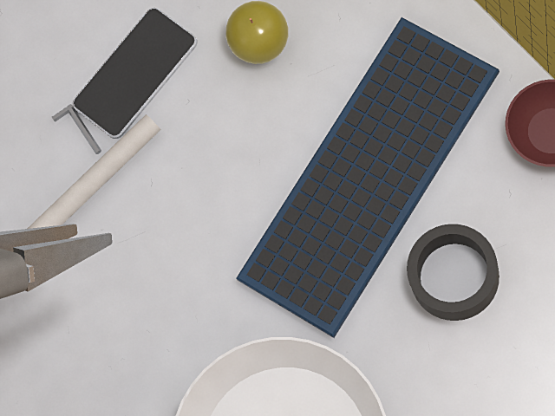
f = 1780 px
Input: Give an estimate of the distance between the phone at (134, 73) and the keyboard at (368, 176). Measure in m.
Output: It's about 0.31 m.
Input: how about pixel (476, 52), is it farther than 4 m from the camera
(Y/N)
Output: N.
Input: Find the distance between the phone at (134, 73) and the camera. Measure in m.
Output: Around 2.09 m.
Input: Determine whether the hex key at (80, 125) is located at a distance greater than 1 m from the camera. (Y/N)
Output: Y.
